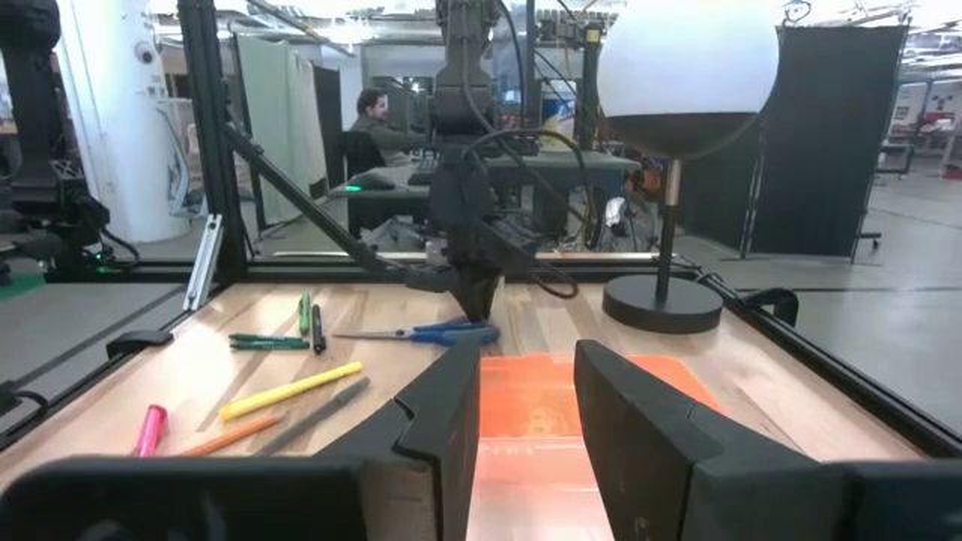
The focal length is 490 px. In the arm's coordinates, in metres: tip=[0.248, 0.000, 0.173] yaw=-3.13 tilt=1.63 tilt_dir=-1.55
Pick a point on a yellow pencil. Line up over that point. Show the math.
Yellow pencil: at (259, 400)
Going straight down, the gripper lands: below the image
Offset right in the image ≈ -0.202 m
Offset up in the image ≈ 0.283 m
Image right, in the arm's axes = (cos(yaw), sin(yaw)) = (cos(-3.13), sin(-3.13)) = (-1.000, -0.012)
Image up, in the arm's axes = (-sin(yaw), cos(yaw)) = (0.012, -1.000)
Move = offset right × image right + offset up × image up = -0.202 × (-1.000, -0.012) + 0.283 × (0.012, -1.000) = (0.205, -0.281) m
Goal = tip + move = (0.248, 0.000) + (0.205, -0.281) = (0.453, -0.281) m
Distance to move = √(0.205² + (-0.281)²) = 0.348 m
Lined up before the move (within 0.02 m)? 0.348 ≥ 0.02, so no
